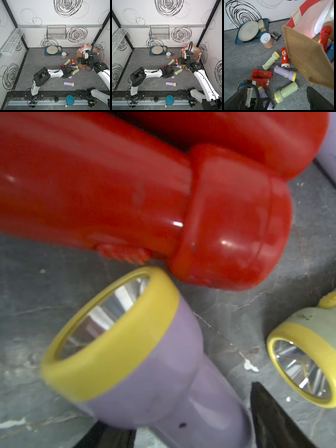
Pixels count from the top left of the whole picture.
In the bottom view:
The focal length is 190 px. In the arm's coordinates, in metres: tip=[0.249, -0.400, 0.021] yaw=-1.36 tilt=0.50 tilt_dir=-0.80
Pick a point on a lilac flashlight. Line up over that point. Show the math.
Lilac flashlight: at (132, 344)
Going straight down, the gripper lands at: (195, 388)
Gap right in the image: about -0.030 m
Gap up in the image: about 0.044 m
Image right, in the arm's axes = (cos(yaw), sin(yaw)) = (cos(-1.36), sin(-1.36)) = (0.209, -0.978)
Image up, in the arm's axes = (-sin(yaw), cos(yaw)) = (0.978, 0.209)
Move = gap right * image right + gap up * image up = -0.030 * (0.209, -0.978) + 0.044 * (0.978, 0.209) = (0.037, 0.039) m
New position = tip + move = (0.249, -0.400) + (0.037, 0.039) = (0.286, -0.361) m
Distance to move = sqrt(0.037^2 + 0.039^2) = 0.054 m
Lined up before moving (within 0.02 m)? 0.054 >= 0.02, so no
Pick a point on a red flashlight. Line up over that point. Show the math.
Red flashlight: at (132, 199)
Going straight down, the gripper lands at: (195, 388)
Gap right in the image: about -0.027 m
Gap up in the image: about 0.078 m
Image right, in the arm's axes = (cos(yaw), sin(yaw)) = (cos(-1.36), sin(-1.36)) = (0.209, -0.978)
Image up, in the arm's axes = (-sin(yaw), cos(yaw)) = (0.978, 0.209)
Move = gap right * image right + gap up * image up = -0.027 * (0.209, -0.978) + 0.078 * (0.978, 0.209) = (0.071, 0.043) m
New position = tip + move = (0.249, -0.400) + (0.071, 0.043) = (0.320, -0.357) m
Distance to move = sqrt(0.071^2 + 0.043^2) = 0.083 m
Lined up before moving (within 0.02 m)? 0.083 >= 0.02, so no
